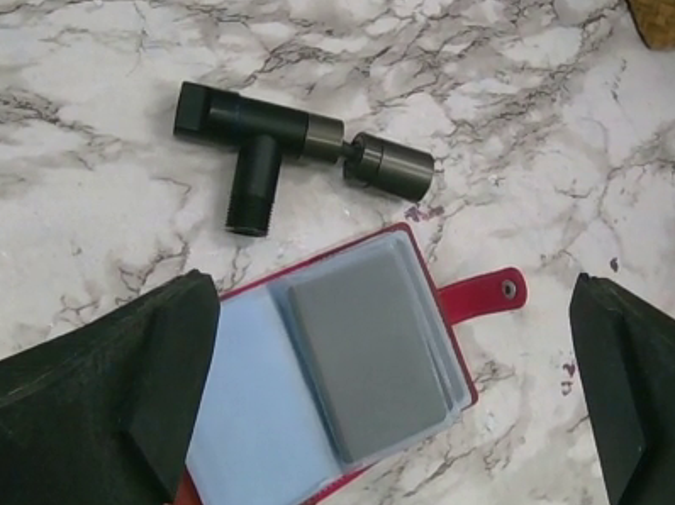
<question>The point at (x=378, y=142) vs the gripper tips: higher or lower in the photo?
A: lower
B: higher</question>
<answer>B</answer>
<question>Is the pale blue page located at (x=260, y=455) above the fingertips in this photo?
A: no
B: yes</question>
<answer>A</answer>
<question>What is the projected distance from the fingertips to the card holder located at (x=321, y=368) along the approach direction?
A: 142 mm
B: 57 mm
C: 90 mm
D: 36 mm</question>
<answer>B</answer>
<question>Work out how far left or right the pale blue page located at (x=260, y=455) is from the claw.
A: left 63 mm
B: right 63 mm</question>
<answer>A</answer>
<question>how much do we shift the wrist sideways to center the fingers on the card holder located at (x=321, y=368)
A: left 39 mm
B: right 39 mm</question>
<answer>A</answer>
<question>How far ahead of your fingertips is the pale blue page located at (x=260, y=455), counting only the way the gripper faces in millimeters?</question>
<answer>21 mm</answer>
